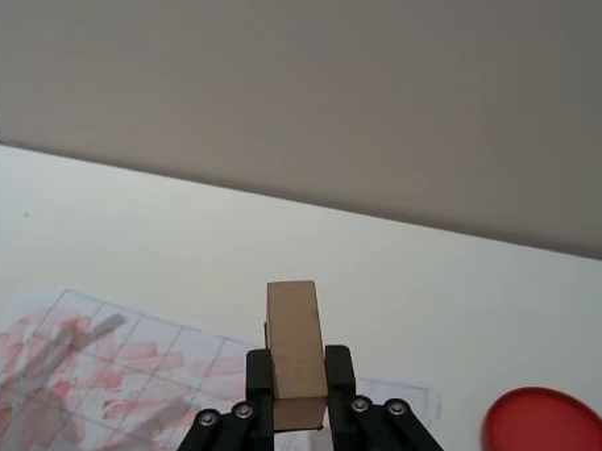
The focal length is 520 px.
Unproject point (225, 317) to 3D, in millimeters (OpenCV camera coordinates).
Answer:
(-53, 65, 362)

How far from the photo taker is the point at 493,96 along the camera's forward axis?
1.158ft

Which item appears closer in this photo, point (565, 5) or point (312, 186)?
point (565, 5)

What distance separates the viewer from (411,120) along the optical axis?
383 mm

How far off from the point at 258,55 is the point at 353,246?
0.165m

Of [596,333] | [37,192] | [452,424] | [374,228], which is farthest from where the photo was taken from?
[37,192]

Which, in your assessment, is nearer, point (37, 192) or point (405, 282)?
point (405, 282)

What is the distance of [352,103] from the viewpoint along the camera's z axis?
39.3 centimetres

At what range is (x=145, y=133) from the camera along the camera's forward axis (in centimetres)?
48.7

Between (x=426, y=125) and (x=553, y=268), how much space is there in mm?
140

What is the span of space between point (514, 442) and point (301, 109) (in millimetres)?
274

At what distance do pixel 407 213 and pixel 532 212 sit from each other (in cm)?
9.4

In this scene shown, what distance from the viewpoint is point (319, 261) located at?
0.393 meters

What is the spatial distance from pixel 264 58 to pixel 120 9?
13.2cm

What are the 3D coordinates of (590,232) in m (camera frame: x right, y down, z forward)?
(0.211, 0.005, 0.379)

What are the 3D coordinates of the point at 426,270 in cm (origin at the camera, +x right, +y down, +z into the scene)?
(9.2, 3.3, 38.3)

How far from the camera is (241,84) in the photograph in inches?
16.50

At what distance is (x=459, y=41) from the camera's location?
342mm

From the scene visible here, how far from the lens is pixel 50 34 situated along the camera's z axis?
0.462m

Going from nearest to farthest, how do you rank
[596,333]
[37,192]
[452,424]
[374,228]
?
[452,424] < [596,333] < [374,228] < [37,192]

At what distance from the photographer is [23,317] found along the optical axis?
37.9cm

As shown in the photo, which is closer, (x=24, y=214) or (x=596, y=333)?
(x=596, y=333)

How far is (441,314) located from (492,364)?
0.149ft
